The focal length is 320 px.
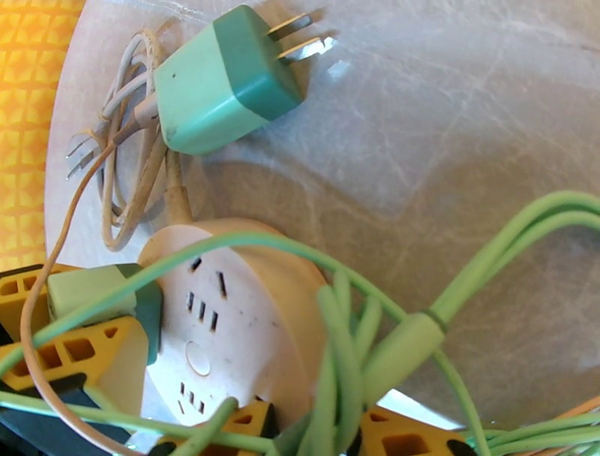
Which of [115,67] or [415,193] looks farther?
[115,67]

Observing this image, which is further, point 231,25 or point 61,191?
point 61,191

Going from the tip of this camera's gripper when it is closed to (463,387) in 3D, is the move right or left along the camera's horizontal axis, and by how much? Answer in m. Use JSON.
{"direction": "right", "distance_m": 0.044}

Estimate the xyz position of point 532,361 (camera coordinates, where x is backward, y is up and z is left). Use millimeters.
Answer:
(-72, -35, -68)

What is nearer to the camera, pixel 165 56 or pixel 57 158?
pixel 165 56

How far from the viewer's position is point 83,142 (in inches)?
8.93

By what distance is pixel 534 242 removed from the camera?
70 millimetres

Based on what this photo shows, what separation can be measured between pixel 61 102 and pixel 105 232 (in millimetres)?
323

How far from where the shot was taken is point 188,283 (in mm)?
101

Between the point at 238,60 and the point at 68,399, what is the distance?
0.114m

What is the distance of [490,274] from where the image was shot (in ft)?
0.217

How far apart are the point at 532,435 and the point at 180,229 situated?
137 millimetres

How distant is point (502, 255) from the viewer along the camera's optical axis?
0.066 meters

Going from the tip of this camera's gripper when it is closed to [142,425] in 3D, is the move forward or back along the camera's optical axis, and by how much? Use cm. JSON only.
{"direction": "back", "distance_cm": 2.7}

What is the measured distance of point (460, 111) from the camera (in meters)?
0.076

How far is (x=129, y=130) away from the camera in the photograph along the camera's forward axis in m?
0.117

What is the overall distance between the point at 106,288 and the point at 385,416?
0.102m

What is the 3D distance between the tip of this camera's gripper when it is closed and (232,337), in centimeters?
3.3

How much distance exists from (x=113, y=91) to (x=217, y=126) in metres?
0.151

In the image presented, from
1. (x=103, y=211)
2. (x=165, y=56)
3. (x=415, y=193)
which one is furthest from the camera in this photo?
(x=103, y=211)

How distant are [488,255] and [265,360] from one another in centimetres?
6.6

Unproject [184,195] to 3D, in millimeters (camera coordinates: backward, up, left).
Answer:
(-130, 22, 55)

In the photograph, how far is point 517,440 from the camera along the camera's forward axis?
0.067 meters

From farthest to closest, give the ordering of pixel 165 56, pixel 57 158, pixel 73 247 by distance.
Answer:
pixel 57 158 → pixel 73 247 → pixel 165 56

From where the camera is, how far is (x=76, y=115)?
9.62 inches

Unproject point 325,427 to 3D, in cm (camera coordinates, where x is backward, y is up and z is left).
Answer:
(-5.8, -3.8, -0.3)

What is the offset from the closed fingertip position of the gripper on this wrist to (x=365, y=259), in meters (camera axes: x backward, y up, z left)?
(-0.009, 0.044, -0.015)
